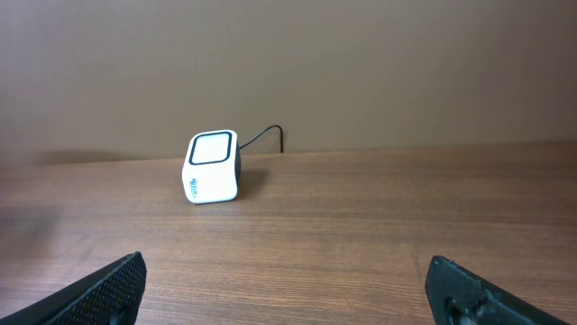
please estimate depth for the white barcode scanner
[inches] 18.9
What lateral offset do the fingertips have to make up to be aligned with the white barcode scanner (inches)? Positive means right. -4.9
